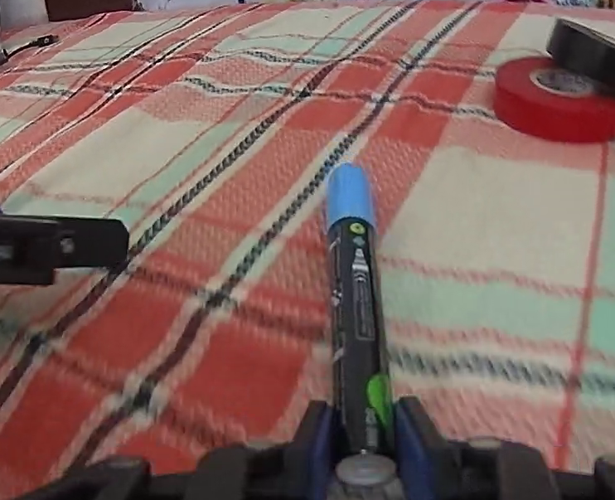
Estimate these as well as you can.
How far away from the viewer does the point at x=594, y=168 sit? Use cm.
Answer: 24.5 cm
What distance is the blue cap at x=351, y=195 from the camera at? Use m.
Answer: 0.215 m
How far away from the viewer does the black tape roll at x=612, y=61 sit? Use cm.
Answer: 25.9 cm
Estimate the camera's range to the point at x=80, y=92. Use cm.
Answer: 41.2 cm
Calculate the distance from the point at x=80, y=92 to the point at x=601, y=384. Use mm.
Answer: 383 mm
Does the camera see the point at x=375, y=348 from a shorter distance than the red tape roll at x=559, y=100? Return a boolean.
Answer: true
